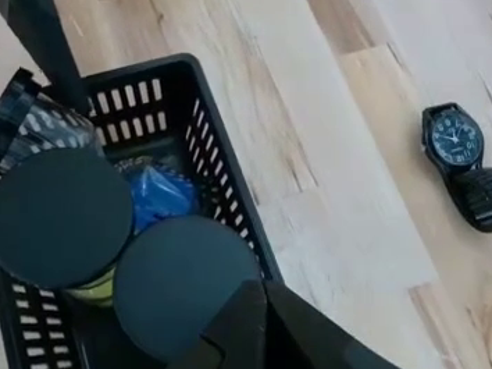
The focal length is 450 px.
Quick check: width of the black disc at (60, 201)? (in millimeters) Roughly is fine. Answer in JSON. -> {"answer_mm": 45}
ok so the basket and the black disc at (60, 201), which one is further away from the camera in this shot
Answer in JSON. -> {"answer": "basket"}
